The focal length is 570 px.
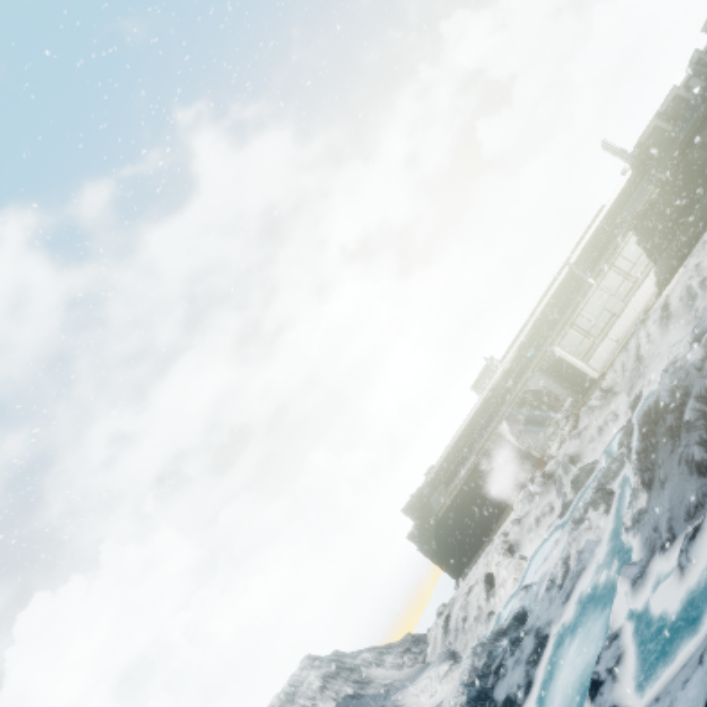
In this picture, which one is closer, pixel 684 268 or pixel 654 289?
pixel 684 268

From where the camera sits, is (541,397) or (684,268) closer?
(684,268)

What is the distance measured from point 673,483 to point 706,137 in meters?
19.7

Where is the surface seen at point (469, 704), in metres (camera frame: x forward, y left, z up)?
(17.67, -3.47, -9.71)

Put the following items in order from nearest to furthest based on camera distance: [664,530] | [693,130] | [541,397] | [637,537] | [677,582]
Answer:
1. [677,582]
2. [664,530]
3. [637,537]
4. [693,130]
5. [541,397]

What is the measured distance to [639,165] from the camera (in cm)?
2807

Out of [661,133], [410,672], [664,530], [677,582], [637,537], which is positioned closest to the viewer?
[677,582]

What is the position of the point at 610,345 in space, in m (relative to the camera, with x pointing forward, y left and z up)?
(28.03, -13.20, 0.47)

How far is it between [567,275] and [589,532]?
1661 centimetres

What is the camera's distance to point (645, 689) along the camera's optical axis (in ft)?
35.1

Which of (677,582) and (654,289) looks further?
(654,289)

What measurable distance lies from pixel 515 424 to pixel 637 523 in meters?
26.6

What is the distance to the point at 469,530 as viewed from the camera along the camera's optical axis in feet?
109

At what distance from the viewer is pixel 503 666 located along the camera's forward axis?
17733mm

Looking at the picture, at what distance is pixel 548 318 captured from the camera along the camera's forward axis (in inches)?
1225

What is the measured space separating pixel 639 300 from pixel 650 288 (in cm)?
81

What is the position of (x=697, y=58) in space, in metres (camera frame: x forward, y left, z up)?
(24.63, -17.01, 14.50)

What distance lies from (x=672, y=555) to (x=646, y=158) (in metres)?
23.1

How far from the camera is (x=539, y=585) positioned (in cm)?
2082

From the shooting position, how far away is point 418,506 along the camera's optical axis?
36817 millimetres

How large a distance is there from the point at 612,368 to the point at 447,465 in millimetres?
11943

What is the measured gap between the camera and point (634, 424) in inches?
836

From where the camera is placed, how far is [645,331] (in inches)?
961
